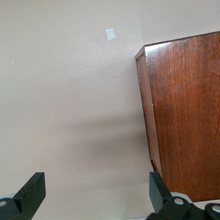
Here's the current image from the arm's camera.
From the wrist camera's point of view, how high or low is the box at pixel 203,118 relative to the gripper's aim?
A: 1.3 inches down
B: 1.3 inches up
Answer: B
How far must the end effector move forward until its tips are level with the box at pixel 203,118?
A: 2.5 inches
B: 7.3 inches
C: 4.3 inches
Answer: B
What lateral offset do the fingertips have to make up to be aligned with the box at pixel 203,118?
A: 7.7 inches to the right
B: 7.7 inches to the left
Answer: A
